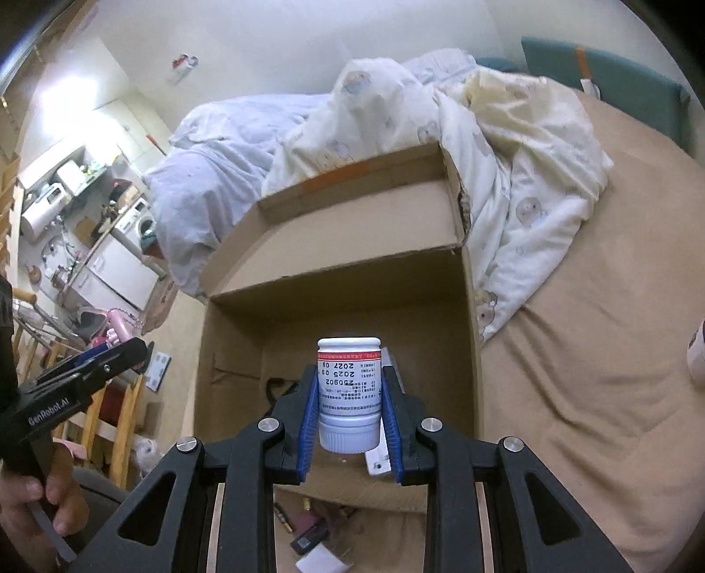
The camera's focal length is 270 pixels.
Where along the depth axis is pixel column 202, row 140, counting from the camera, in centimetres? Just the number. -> 77.2
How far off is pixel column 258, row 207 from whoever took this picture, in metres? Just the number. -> 0.395
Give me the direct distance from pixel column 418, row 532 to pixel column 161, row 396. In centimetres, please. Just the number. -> 163.5
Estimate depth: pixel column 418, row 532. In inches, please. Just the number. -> 7.1
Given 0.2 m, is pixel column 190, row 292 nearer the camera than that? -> no
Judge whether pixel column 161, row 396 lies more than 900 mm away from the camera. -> yes
